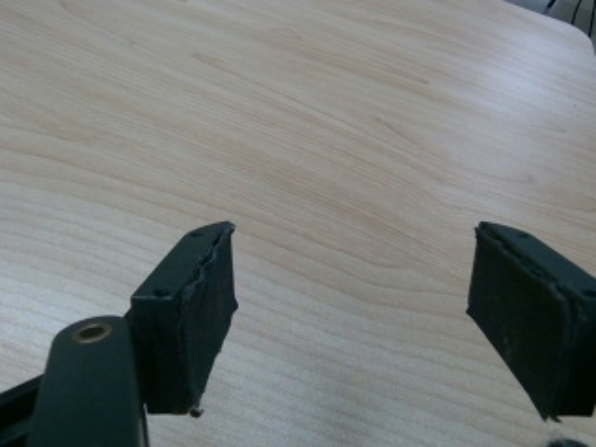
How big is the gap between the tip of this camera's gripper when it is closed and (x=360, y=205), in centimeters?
8.9

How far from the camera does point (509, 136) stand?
25.1 centimetres

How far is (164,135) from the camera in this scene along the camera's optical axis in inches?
8.08

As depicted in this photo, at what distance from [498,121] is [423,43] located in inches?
3.52

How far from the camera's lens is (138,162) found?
0.192m

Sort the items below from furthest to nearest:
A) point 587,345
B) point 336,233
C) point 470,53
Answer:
point 470,53 → point 336,233 → point 587,345

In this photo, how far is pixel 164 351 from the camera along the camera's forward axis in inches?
2.81

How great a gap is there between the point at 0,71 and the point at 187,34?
10.2 cm

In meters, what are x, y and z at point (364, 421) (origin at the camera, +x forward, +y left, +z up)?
(0.140, -0.023, -0.069)

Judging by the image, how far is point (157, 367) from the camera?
7.2 cm

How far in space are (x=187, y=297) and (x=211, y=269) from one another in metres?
0.014

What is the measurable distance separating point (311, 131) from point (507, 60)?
193mm

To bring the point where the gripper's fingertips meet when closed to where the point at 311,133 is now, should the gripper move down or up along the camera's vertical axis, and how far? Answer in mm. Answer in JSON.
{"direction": "up", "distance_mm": 56}

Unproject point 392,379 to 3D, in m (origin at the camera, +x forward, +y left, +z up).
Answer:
(0.150, -0.035, -0.058)

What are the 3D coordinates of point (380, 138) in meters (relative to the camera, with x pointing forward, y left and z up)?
(0.229, -0.048, 0.048)

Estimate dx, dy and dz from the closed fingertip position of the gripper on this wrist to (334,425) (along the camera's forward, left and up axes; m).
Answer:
(0.026, 0.002, -0.063)

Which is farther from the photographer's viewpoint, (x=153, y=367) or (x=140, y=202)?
(x=140, y=202)

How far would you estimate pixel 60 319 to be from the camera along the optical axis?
146mm

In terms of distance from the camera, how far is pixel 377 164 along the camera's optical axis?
0.710 ft

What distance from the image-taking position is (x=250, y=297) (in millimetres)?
161

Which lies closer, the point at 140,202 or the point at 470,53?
the point at 140,202

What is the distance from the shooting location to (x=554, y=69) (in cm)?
31.2

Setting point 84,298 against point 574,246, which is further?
point 574,246

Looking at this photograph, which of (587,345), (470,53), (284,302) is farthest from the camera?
(470,53)

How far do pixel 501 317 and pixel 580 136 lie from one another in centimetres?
24.2

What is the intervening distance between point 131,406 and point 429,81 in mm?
274

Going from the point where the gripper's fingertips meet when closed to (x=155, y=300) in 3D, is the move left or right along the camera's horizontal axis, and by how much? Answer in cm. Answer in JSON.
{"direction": "left", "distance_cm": 3.8}
